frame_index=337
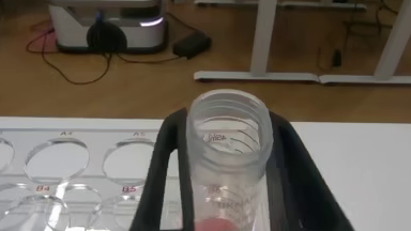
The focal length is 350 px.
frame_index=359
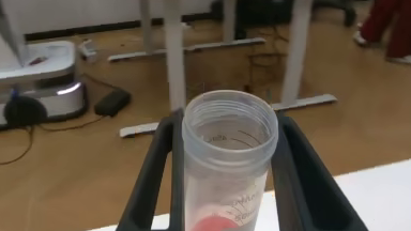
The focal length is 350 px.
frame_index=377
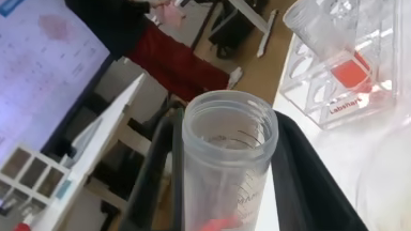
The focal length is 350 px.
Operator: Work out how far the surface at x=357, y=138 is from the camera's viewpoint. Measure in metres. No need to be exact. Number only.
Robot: 0.3
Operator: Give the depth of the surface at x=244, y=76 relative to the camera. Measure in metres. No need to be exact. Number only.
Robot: 2.7
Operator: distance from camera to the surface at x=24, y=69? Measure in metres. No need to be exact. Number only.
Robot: 2.8
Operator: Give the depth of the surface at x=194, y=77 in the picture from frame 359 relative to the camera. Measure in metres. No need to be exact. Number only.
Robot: 2.2
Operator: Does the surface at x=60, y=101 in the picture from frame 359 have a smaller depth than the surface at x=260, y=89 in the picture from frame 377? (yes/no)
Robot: Yes.
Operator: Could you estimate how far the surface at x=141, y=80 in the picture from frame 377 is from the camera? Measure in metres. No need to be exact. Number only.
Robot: 1.7
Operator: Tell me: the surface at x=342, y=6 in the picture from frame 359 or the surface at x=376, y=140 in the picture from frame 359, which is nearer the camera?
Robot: surface at x=376, y=140 in the picture from frame 359
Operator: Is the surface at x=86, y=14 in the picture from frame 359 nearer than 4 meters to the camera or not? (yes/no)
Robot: Yes.
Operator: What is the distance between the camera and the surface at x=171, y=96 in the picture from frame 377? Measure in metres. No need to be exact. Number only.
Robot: 4.0
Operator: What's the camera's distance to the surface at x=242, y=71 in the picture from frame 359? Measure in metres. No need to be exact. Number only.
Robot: 2.3
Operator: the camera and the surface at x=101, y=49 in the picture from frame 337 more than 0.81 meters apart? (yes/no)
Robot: Yes.
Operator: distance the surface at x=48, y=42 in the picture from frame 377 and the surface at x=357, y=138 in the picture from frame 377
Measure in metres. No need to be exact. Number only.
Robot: 3.1
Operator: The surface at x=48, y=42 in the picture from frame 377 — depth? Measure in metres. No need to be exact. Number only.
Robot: 3.0
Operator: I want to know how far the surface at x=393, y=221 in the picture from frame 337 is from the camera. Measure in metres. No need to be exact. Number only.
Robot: 0.2
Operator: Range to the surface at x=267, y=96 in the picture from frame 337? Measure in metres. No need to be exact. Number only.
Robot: 1.6
